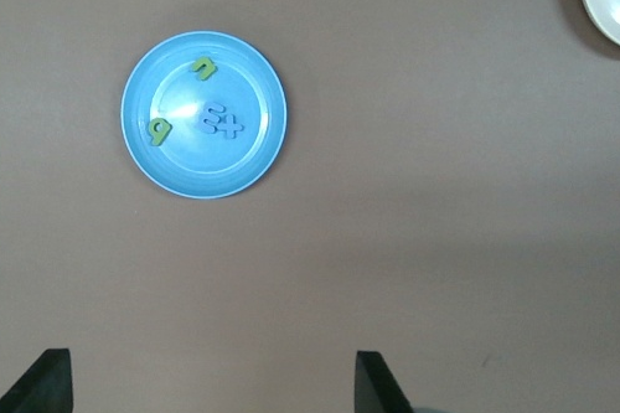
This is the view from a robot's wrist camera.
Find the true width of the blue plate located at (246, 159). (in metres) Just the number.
0.200
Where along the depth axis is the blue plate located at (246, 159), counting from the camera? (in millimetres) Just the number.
594
